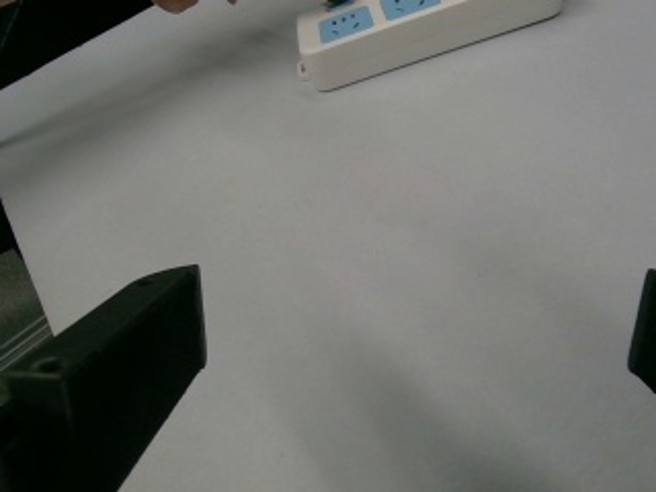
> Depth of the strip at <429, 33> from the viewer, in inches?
about 10.3 in
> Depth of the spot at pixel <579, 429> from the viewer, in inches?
about 5.1 in
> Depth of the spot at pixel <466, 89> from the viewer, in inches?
about 9.7 in
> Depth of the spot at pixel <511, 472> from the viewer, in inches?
about 5.1 in
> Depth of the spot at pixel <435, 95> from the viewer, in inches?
about 9.9 in
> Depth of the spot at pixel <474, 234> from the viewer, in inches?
about 7.3 in
